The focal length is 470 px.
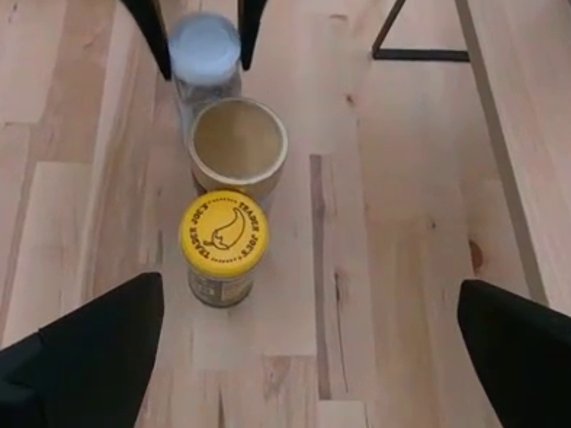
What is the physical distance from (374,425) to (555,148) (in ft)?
0.71

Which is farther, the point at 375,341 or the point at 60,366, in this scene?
the point at 375,341

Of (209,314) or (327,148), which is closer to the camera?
(209,314)

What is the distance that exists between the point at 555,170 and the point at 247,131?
17.0cm

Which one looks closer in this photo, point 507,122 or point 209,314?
point 507,122

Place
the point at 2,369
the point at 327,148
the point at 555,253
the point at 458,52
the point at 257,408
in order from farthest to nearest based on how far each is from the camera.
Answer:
1. the point at 458,52
2. the point at 327,148
3. the point at 257,408
4. the point at 555,253
5. the point at 2,369

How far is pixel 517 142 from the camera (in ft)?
0.84

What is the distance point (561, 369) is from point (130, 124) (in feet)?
1.23

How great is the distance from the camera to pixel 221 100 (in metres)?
0.28

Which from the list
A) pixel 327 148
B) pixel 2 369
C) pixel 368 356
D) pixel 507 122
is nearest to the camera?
pixel 2 369

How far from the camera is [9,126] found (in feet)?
1.24

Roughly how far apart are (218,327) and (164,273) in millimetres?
57

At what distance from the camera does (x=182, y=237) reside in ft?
0.83

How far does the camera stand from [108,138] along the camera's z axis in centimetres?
38.5

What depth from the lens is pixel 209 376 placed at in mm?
330

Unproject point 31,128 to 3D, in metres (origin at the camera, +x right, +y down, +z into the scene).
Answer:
(-0.210, -0.071, 0.379)

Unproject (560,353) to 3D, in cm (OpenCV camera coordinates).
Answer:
(4.4, 2.2, 7.6)

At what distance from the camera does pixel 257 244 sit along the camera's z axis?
256mm

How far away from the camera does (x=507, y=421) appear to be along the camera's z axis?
0.09 m

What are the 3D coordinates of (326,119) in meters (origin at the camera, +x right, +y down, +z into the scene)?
(0.036, -0.083, 0.419)

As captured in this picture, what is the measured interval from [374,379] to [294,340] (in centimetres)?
6.5

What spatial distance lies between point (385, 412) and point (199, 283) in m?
0.17

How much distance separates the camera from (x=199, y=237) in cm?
25.2
